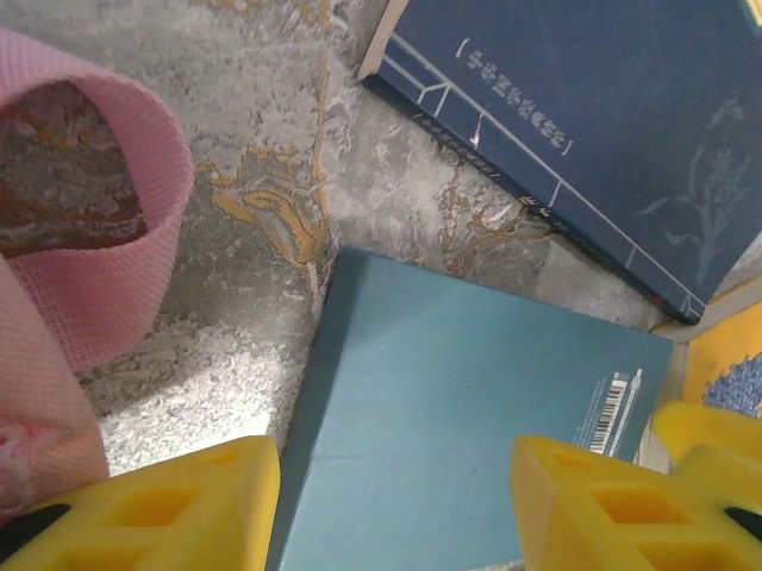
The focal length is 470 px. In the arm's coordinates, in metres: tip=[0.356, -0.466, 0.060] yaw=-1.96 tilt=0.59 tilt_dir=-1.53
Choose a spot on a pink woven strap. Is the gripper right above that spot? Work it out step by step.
Pink woven strap: pixel (105, 295)
Where the gripper would land: (340, 412)
Gap right in the picture ≈ -0.046 m
Gap up in the picture ≈ 0.035 m
Picture right, in the arm's axes = (cos(yaw), sin(yaw)) = (cos(-1.96), sin(-1.96)) = (-0.379, -0.925)
Picture up, in the arm's axes = (-sin(yaw), cos(yaw)) = (0.925, -0.379)
Move = gap right · picture right + gap up · picture up = -0.046 · (-0.379, -0.925) + 0.035 · (0.925, -0.379) = (0.050, 0.029) m
New position = tip + move = (0.356, -0.466) + (0.050, 0.029) = (0.406, -0.437) m
Length of the move = √(0.050² + 0.029²) = 0.058 m
Lined up (within 0.02 m)? 0.058 ≥ 0.02, so no
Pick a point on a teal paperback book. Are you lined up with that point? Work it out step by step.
Teal paperback book: pixel (476, 393)
Where the gripper would land: (340, 412)
Gap right in the picture ≈ 0.043 m
Gap up in the picture ≈ -0.004 m
Picture right, in the arm's axes = (cos(yaw), sin(yaw)) = (cos(-1.96), sin(-1.96)) = (-0.379, -0.925)
Picture up, in the arm's axes = (-sin(yaw), cos(yaw)) = (0.925, -0.379)
Move = gap right · picture right + gap up · picture up = 0.043 · (-0.379, -0.925) + (-0.004) · (0.925, -0.379) = (-0.020, -0.038) m
New position = tip + move = (0.356, -0.466) + (-0.020, -0.038) = (0.336, -0.504) m
Length of the move = √((-0.020)² + (-0.038)²) = 0.043 m
Lined up (within 0.02 m)? 0.043 ≥ 0.02, so no
